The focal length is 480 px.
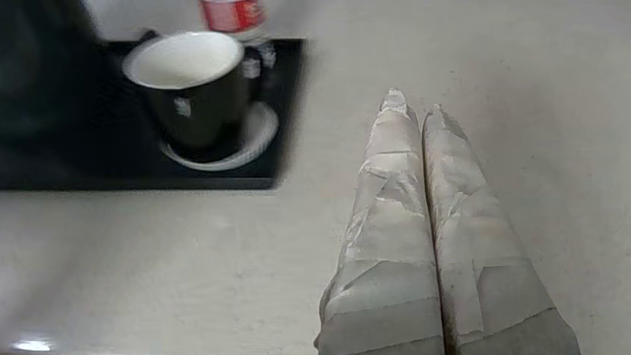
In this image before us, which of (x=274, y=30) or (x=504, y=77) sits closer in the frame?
(x=504, y=77)

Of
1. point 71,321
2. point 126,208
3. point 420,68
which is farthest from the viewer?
point 420,68

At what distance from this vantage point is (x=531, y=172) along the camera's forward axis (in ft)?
1.341

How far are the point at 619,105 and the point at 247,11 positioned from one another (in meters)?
0.407

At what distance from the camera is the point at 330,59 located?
1.848ft

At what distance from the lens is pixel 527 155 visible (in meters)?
0.424

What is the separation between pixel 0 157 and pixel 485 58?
506 millimetres

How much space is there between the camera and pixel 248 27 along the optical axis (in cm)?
53.8

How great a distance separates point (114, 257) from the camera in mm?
395

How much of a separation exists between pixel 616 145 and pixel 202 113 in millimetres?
376

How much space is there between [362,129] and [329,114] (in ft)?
0.134

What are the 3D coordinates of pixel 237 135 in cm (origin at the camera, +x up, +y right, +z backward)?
(3.8, -6.9, -44.6)

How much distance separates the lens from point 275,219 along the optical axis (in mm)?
404

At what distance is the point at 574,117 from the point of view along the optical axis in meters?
0.453

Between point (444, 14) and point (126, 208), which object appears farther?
point (444, 14)

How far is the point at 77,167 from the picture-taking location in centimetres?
46.8

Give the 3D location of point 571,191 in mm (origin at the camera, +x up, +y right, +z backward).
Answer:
(-13, 220, -388)

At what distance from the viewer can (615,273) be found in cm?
33.1

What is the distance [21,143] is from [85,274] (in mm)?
188

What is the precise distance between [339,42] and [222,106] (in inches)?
9.11

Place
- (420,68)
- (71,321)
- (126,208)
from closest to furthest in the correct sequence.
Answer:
1. (71,321)
2. (126,208)
3. (420,68)

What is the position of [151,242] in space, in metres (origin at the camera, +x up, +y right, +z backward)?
(-0.051, -0.127, -0.400)

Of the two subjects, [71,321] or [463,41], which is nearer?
[71,321]
